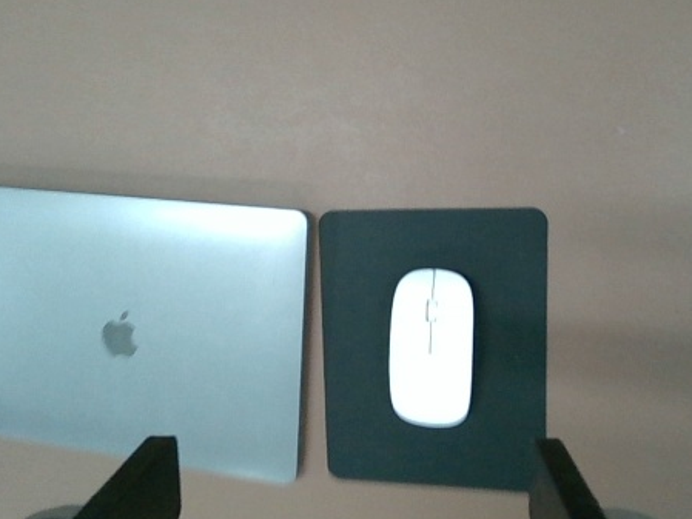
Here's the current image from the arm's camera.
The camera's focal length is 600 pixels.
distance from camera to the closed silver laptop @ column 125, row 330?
48.8 cm

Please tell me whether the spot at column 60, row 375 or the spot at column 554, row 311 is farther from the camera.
the spot at column 60, row 375

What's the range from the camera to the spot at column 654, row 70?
37.3 cm

